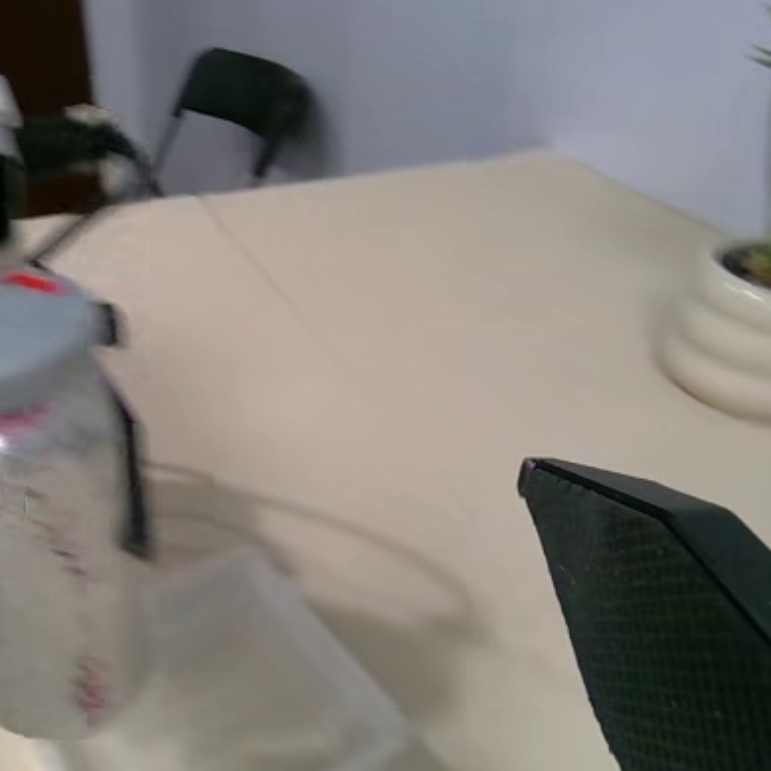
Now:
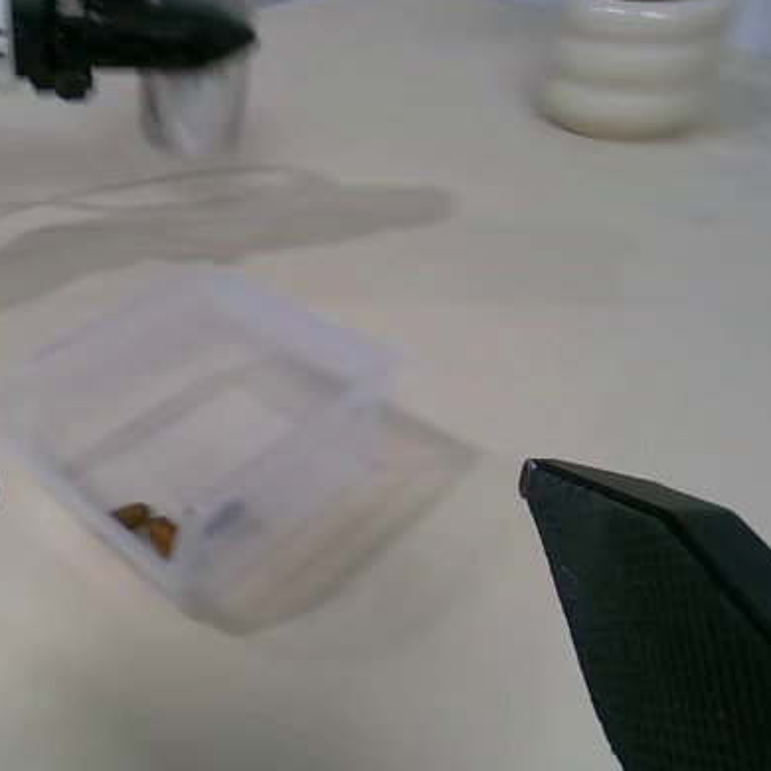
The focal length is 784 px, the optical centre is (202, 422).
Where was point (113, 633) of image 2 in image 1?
out of view
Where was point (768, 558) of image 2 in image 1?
on the gripper
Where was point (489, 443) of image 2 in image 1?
out of view
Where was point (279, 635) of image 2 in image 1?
out of view
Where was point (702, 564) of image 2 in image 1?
on the gripper
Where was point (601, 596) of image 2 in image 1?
on the gripper
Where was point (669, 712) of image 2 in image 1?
on the gripper
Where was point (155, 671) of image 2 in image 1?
out of view
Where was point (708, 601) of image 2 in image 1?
on the gripper
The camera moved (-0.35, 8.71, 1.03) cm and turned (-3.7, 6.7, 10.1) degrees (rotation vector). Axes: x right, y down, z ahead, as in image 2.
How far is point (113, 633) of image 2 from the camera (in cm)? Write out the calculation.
Same point in image 1: out of view, so can't triangulate
Depth by eye ≈ 23.3 cm
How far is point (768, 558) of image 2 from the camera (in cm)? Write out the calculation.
Same point in image 1: it moves with the camera, so can't triangulate
Depth by eye ≈ 6.9 cm
